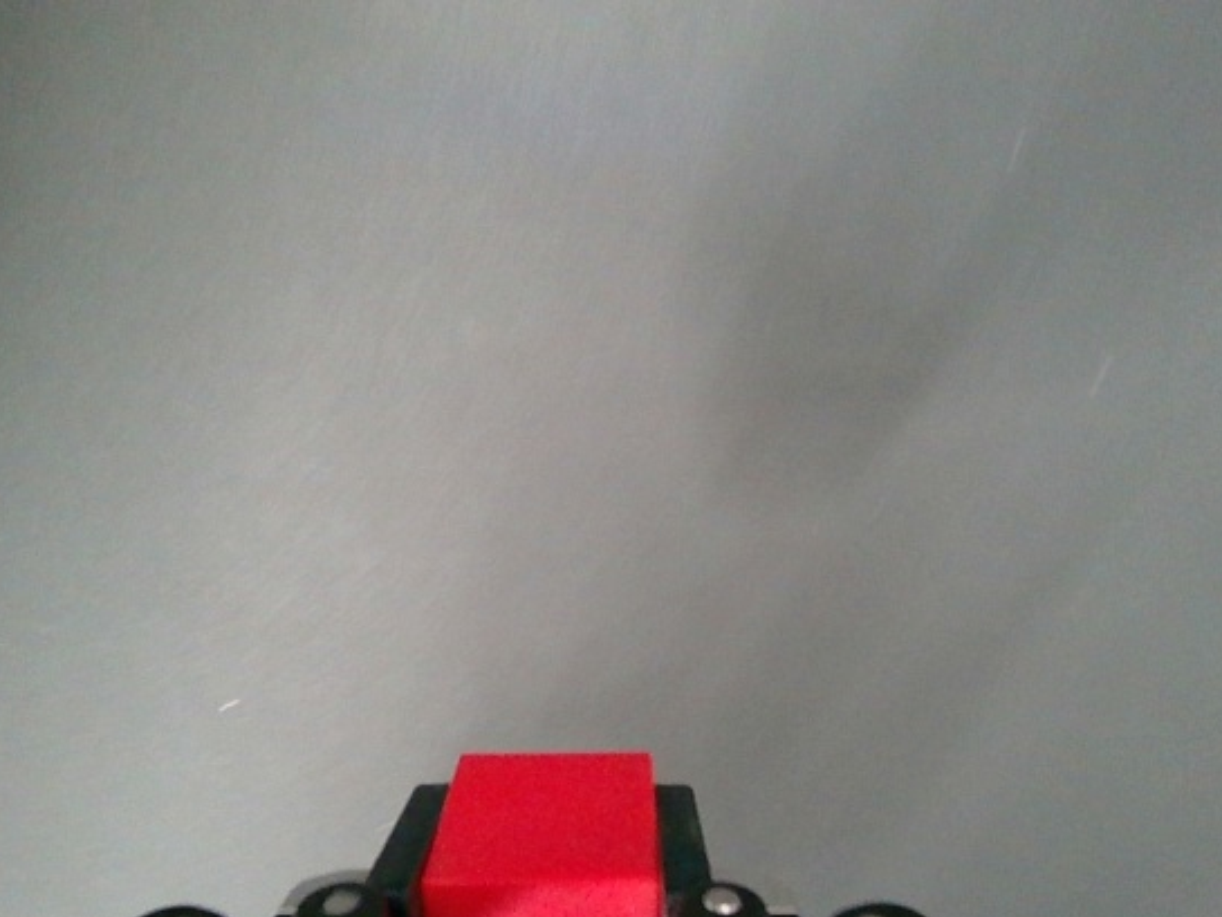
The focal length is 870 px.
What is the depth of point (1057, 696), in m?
0.285
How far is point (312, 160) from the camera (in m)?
0.235
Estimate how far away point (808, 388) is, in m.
0.252
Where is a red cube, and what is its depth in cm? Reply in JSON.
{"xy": [541, 909], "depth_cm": 12.0}
